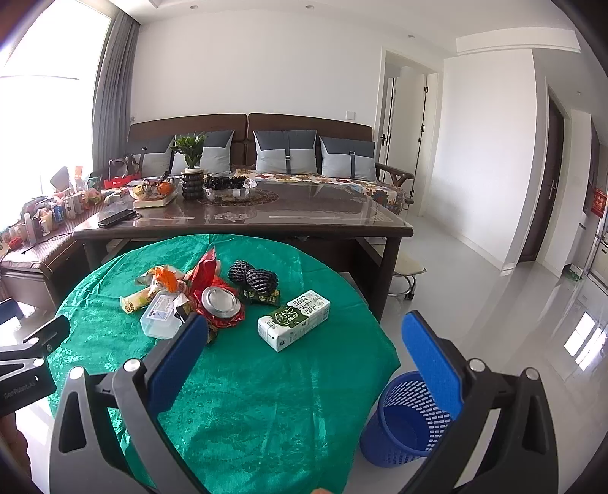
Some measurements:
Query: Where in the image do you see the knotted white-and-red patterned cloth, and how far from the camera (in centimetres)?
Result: I don't see any knotted white-and-red patterned cloth in this image.
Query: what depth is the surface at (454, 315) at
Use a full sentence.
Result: The surface at (454, 315) sits 110cm from the camera.
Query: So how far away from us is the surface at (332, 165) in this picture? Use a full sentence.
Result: The range from the camera to the surface at (332, 165) is 207cm.
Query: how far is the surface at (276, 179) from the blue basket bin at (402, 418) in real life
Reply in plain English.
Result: Straight-line distance, the blue basket bin at (402, 418) to the surface at (276, 179): 172cm.
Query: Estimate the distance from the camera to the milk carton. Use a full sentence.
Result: The depth of the milk carton is 35cm.
